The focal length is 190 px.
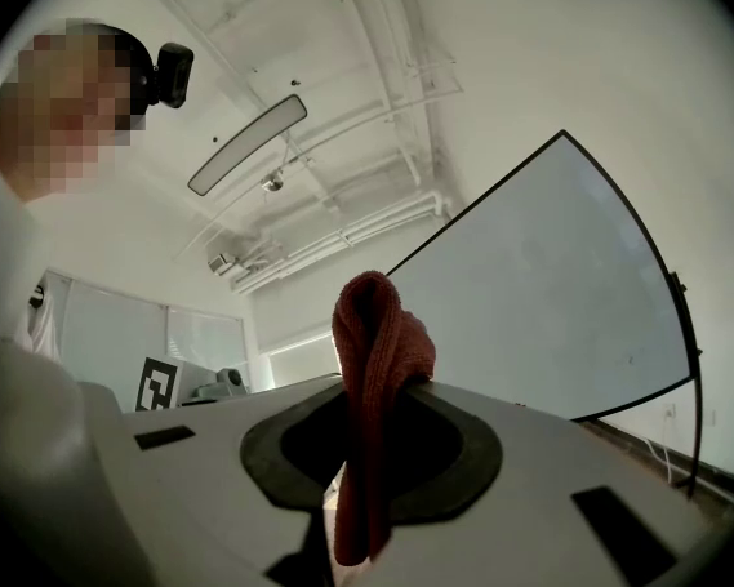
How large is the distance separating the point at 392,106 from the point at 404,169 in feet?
3.276

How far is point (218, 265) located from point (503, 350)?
340.1 centimetres

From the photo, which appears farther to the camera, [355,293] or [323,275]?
[323,275]

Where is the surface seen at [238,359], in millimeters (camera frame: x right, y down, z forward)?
(-1932, 1007, 2570)

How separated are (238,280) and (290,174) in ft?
6.310

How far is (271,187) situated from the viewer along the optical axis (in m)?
1.475

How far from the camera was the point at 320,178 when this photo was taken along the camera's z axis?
236.1 cm

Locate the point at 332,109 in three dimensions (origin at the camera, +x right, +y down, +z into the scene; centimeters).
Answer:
(-38.2, -191.0, 151.1)

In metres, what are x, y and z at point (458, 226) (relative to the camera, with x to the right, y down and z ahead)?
(0.390, -0.283, 0.746)

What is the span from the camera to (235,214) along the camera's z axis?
2482mm

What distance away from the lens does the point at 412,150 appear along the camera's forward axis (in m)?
2.117

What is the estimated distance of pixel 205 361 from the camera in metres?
2.099

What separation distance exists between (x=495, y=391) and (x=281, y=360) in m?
3.087

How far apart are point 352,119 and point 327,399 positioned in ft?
8.286

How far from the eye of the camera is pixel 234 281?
9.537ft

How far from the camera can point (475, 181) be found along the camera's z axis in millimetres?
1715

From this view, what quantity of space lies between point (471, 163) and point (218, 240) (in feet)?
12.563

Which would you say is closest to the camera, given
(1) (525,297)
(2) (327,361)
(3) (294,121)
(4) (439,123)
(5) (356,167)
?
(1) (525,297)

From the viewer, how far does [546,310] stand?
0.494 metres

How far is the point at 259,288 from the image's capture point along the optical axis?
318.4 cm

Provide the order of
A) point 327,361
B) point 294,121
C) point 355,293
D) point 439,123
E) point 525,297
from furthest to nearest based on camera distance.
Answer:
point 327,361
point 439,123
point 294,121
point 525,297
point 355,293

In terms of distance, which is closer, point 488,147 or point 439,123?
point 488,147

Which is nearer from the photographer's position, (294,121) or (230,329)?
(294,121)
